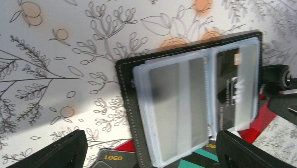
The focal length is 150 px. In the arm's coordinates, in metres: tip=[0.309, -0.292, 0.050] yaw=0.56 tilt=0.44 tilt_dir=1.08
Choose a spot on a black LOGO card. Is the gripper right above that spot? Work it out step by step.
Black LOGO card: at (112, 159)
Where the gripper would land: (136, 116)
Error right in the image ≈ -0.022 m
Error up in the image ≈ -0.038 m
Image right, in the arm's axes = (cos(yaw), sin(yaw)) = (cos(0.56), sin(0.56)) = (0.847, 0.531)
Image up, in the arm's axes = (-sin(yaw), cos(yaw)) = (-0.531, 0.847)
Move = error right · image right + error up · image up = -0.022 · (0.847, 0.531) + (-0.038) · (-0.531, 0.847) = (0.002, -0.044) m
Goal = tip + move = (0.309, -0.292) + (0.002, -0.044) = (0.311, -0.336) m
Distance to move = √(0.002² + (-0.044)²) = 0.044 m
Lined up (within 0.02 m)? 0.044 ≥ 0.02, so no
